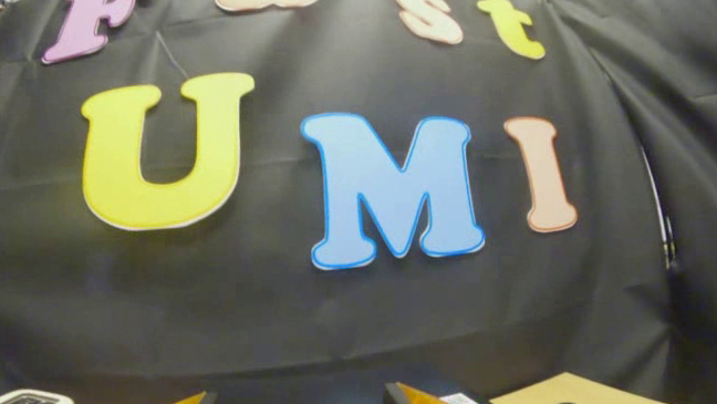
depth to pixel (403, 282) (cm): 61
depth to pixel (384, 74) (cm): 74
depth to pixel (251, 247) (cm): 56
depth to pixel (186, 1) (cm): 69
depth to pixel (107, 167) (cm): 52
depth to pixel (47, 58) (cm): 56
